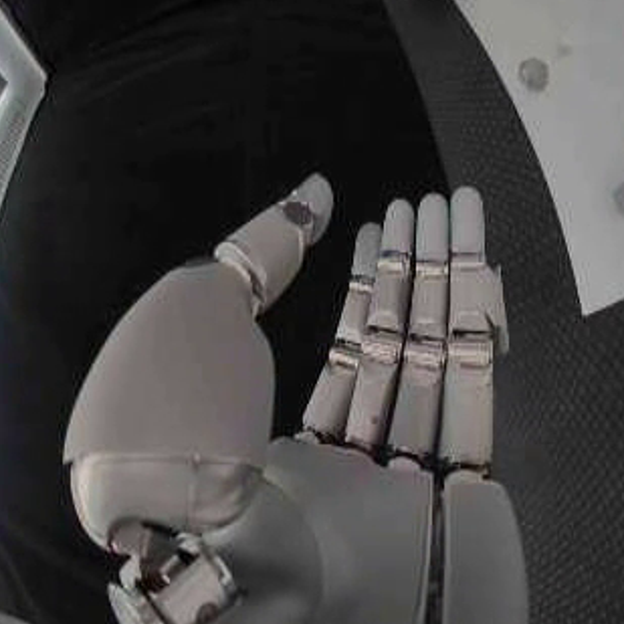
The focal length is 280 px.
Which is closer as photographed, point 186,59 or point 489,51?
point 489,51

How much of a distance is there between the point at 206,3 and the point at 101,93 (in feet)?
2.044

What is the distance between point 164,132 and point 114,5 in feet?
3.052

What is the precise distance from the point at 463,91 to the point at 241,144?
59.3 centimetres

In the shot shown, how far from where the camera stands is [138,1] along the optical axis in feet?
2.773

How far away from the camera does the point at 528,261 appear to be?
8.55 inches

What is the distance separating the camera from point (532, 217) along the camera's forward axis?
20.6 cm

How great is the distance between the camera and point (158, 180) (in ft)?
2.293

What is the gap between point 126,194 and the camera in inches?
27.58

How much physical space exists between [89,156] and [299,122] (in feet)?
2.683

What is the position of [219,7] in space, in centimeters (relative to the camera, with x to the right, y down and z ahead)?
(-40.8, -112.5, 90.5)

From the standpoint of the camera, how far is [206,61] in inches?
32.08

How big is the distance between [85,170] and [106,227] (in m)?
0.298

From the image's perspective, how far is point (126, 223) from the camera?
0.676m

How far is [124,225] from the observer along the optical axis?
26.55 inches

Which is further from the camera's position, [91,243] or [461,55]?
[91,243]

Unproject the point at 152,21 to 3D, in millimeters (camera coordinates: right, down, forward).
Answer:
(-817, -1215, 952)

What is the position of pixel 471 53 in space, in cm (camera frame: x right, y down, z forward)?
(19.8, -24.0, 24.0)

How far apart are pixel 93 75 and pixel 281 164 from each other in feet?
4.024

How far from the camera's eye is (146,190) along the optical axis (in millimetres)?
695
